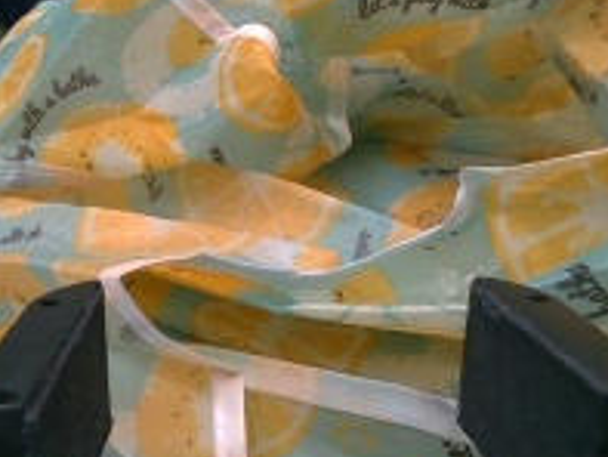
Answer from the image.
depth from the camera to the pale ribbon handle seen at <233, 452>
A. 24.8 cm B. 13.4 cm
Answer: B
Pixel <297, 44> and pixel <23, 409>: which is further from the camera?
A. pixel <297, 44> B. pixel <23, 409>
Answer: A
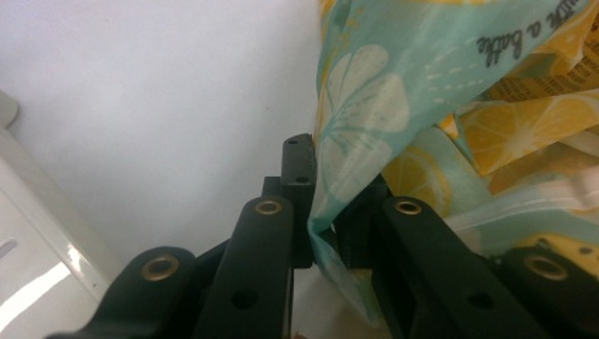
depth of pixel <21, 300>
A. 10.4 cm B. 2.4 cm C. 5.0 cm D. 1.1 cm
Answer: A
